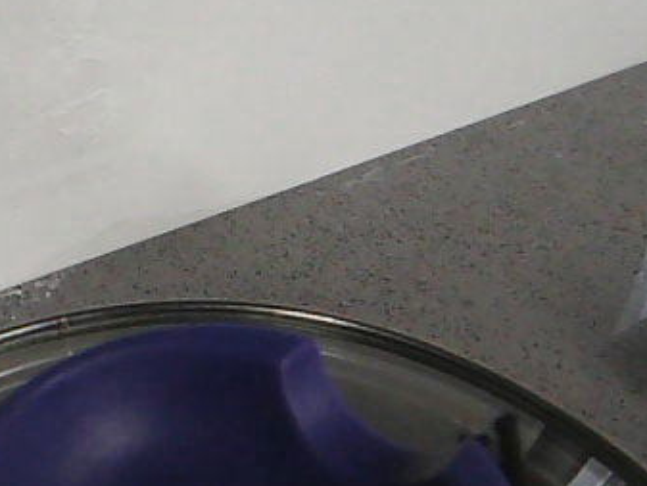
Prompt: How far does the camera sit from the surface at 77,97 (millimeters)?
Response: 376 mm

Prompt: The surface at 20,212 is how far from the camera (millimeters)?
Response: 389 mm

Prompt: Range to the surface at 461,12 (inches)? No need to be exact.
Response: 20 in

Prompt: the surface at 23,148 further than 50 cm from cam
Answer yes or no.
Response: no

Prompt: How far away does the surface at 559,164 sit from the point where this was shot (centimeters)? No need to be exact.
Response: 54 cm

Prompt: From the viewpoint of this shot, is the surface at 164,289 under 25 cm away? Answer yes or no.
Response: no

